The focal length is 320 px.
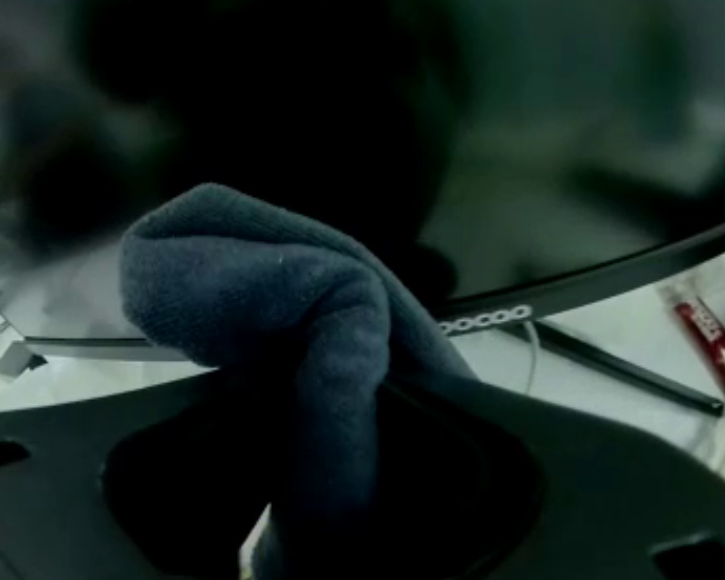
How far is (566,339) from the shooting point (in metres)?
0.208

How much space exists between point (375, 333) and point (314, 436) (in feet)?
0.115

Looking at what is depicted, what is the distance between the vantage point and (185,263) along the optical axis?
0.089 m

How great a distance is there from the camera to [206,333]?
0.094 meters

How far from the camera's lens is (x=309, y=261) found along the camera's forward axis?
0.097 m

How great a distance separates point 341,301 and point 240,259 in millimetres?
34

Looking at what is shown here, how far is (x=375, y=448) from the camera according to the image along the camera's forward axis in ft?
0.317

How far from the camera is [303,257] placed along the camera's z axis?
0.097 metres

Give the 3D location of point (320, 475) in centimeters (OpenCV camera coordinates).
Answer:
(-1.1, 5.5, 9.2)

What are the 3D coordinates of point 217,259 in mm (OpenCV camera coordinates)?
(-44, -8, 91)

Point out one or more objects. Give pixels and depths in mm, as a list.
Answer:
- dark grey cloth [282, 297]: 97 mm

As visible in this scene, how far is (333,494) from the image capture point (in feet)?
0.300

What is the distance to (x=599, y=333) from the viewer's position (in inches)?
8.03
